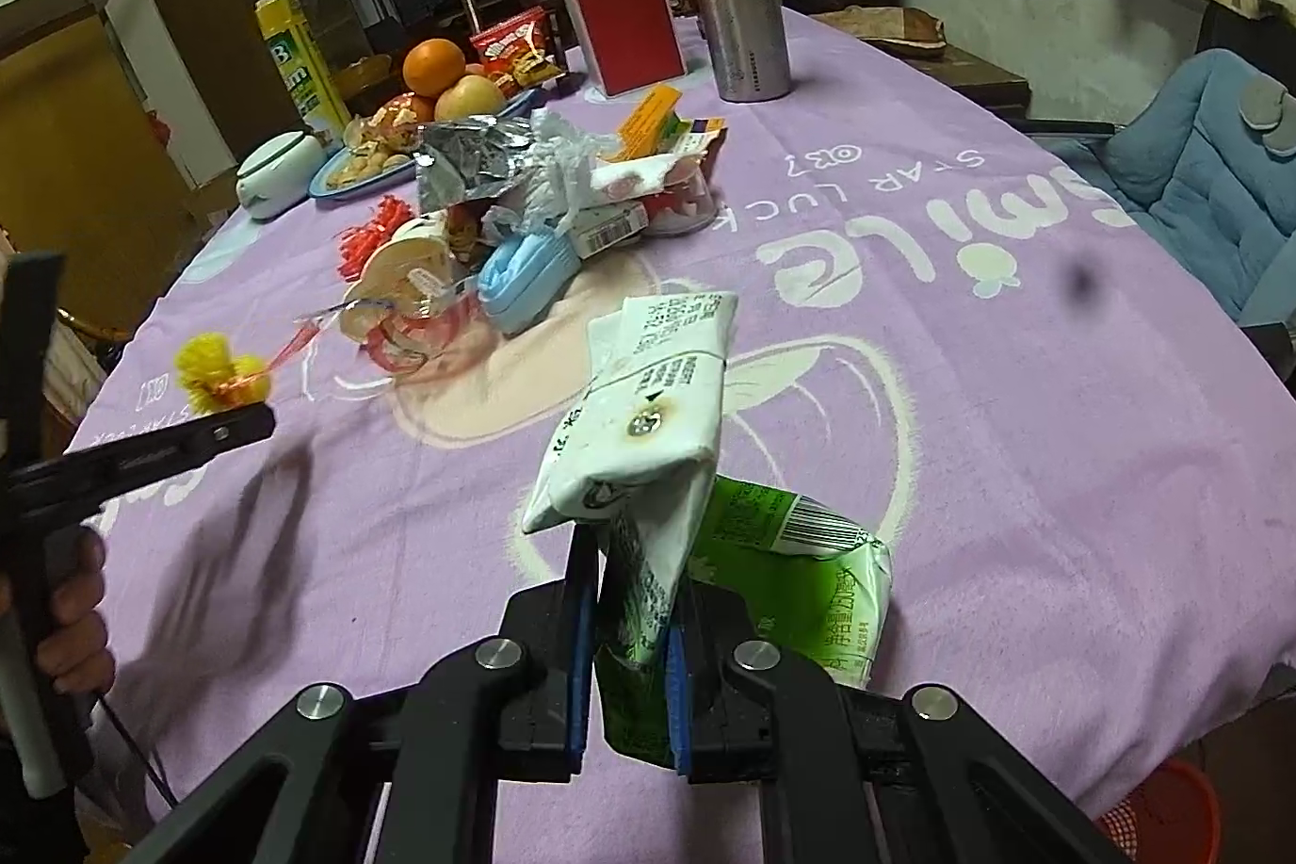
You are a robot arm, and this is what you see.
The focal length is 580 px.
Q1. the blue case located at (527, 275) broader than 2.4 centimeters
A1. Yep.

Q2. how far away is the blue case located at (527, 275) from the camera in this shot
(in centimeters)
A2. 29 centimeters or so.

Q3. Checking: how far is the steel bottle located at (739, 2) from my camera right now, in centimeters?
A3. Somewhere near 39 centimeters.

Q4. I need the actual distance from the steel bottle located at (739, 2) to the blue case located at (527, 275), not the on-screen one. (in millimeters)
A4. Estimated: 318 millimeters.

